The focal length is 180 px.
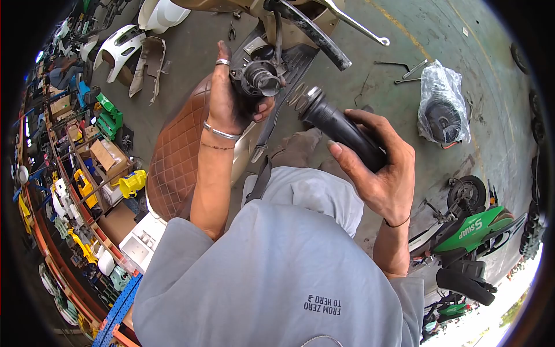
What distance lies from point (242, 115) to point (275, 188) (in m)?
0.23

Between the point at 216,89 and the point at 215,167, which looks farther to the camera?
the point at 215,167

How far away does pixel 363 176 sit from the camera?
0.547 feet

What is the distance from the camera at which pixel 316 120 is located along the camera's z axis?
6.93 inches

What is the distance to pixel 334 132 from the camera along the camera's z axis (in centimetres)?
17.8

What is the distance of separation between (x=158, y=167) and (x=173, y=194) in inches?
5.27

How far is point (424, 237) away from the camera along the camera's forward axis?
1016mm

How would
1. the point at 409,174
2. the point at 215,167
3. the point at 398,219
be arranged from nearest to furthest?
the point at 409,174, the point at 398,219, the point at 215,167

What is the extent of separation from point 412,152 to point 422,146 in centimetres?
130.1

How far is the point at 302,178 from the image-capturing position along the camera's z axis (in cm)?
45.6

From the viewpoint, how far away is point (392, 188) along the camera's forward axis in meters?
0.16

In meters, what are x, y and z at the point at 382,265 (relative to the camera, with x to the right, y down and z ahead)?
(0.212, 0.175, 0.290)

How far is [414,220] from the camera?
1.39 m

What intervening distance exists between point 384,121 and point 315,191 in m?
0.30

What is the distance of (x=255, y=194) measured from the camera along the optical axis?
0.44 metres

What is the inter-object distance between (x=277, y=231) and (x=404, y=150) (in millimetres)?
201

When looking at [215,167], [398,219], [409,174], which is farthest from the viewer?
[215,167]

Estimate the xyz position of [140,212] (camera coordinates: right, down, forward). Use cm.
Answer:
(-213.9, 49.7, 208.1)

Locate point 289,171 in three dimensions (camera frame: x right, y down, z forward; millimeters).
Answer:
(28, -26, 503)

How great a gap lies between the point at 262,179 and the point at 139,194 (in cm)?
230.7

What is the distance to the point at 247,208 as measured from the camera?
311 mm

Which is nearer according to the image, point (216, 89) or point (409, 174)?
point (409, 174)
